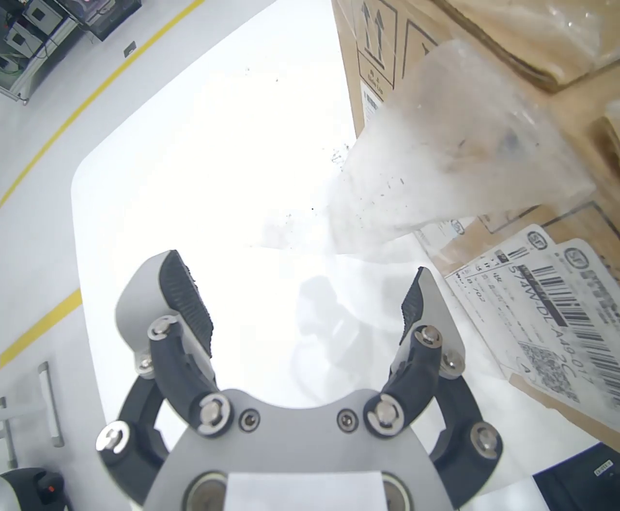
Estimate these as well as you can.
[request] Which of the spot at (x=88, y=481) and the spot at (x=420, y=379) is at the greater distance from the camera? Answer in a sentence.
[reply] Checking the spot at (x=88, y=481) against the spot at (x=420, y=379), the farther from the camera turns out to be the spot at (x=88, y=481).
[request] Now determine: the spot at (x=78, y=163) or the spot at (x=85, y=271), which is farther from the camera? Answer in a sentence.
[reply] Between the spot at (x=85, y=271) and the spot at (x=78, y=163), the one that lies farther from the camera is the spot at (x=78, y=163).
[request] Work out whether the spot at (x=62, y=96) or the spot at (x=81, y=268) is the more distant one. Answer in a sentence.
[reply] Looking at the spot at (x=62, y=96) and the spot at (x=81, y=268), the one further back is the spot at (x=62, y=96).
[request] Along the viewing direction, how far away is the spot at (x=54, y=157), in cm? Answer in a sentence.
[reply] The camera is separated from the spot at (x=54, y=157) by 155.9 centimeters.
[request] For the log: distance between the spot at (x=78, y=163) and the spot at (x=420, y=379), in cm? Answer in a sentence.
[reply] The straight-line distance between the spot at (x=78, y=163) and the spot at (x=420, y=379) is 214.8 centimeters.
